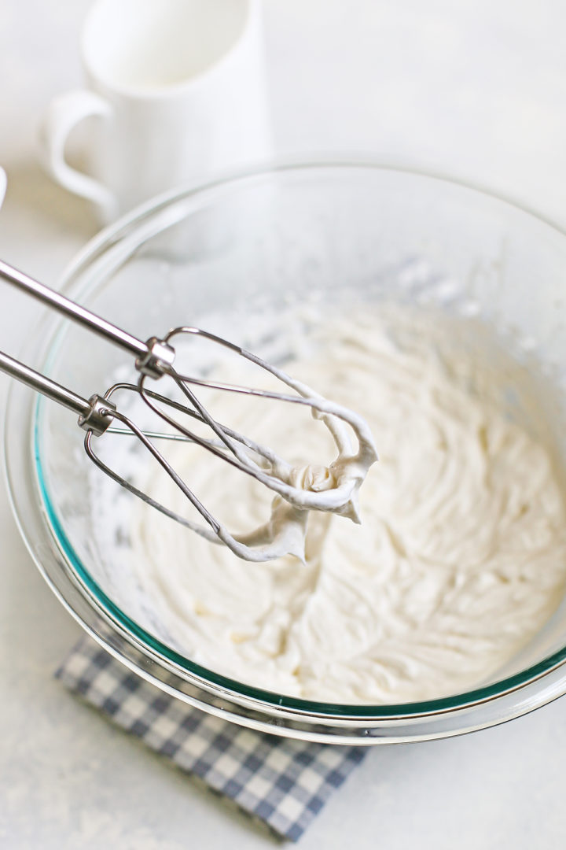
Could you tell me how long the mug handle is in the real world? Use cm. Answer: 6.6
Kindly provide the distance between the blue and white checkered napkin at pixel (x=216, y=744) and the mug handle at pixel (x=56, y=142). Use cm. Answer: 31.0
